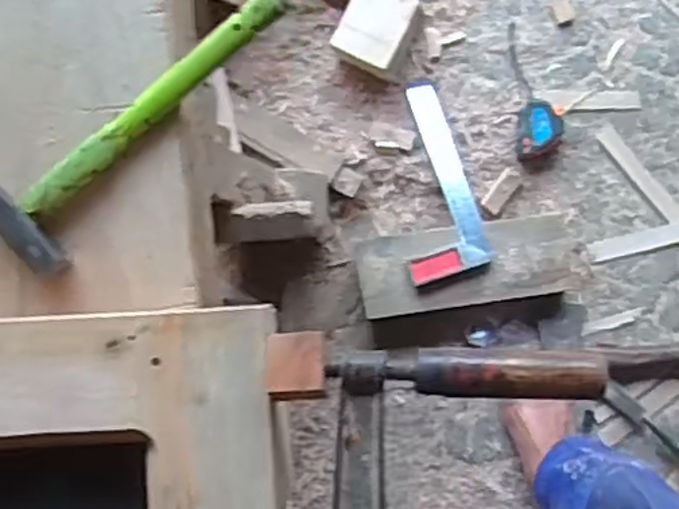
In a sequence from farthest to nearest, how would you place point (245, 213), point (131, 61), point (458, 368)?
1. point (245, 213)
2. point (131, 61)
3. point (458, 368)

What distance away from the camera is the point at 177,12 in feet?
1.963

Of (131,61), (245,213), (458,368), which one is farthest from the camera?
(245,213)

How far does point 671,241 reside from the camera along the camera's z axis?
117.2 centimetres

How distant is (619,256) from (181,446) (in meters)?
0.893

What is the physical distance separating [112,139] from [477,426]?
32.59 inches

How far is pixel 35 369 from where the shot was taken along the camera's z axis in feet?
1.578

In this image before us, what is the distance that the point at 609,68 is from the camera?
119.4cm

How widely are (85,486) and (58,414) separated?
2.41 inches

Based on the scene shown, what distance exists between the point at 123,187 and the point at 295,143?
0.659 metres

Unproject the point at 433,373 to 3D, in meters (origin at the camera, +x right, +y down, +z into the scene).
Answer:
(0.055, 0.069, 0.458)

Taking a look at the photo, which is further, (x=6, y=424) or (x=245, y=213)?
(x=245, y=213)

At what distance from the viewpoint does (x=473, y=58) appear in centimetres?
122.3

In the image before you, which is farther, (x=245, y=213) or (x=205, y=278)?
(x=245, y=213)

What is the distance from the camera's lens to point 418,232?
1.223m

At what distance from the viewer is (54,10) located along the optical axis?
573 mm

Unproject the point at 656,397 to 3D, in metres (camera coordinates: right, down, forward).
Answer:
(0.487, 0.220, 1.164)

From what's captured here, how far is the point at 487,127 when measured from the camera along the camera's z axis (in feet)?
3.997

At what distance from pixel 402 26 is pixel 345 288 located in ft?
1.305

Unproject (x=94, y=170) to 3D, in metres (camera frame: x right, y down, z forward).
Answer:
(-0.154, -0.054, 0.551)

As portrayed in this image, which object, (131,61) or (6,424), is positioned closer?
(6,424)

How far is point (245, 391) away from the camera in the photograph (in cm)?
46.4

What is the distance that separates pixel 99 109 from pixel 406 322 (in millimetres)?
705
